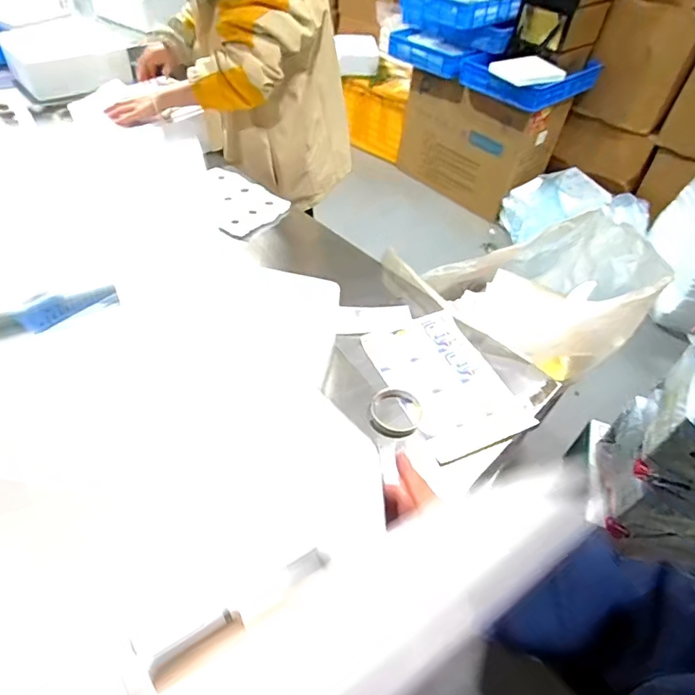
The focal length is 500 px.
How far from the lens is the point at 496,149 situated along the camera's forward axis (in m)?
2.016

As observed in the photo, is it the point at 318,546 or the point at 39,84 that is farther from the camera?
the point at 39,84

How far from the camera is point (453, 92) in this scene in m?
2.007

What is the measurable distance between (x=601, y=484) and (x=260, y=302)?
0.685 meters

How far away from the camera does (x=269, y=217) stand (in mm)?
1117

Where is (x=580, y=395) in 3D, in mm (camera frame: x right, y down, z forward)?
(782, 162, 1662)

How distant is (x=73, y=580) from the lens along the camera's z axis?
1081 mm

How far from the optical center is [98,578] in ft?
3.638

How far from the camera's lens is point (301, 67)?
1.100 meters

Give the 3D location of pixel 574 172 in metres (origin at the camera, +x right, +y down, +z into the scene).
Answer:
(0.944, -0.727, 2.060)

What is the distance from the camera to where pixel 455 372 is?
2.905ft

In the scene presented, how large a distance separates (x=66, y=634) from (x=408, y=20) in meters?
2.415

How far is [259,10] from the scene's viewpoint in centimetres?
93.4

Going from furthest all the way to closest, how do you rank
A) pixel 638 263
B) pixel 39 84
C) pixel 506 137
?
1. pixel 506 137
2. pixel 39 84
3. pixel 638 263

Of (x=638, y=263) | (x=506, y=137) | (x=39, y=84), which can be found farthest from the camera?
(x=506, y=137)

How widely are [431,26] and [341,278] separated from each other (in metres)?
1.501

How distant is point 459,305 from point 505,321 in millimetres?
126

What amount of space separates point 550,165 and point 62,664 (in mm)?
2332

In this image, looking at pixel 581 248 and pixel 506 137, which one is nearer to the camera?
pixel 581 248

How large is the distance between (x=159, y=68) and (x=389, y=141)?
4.850 feet

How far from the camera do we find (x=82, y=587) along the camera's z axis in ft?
3.576

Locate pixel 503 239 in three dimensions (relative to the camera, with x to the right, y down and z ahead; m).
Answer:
(0.694, -0.480, 2.212)

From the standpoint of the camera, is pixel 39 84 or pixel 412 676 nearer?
pixel 412 676
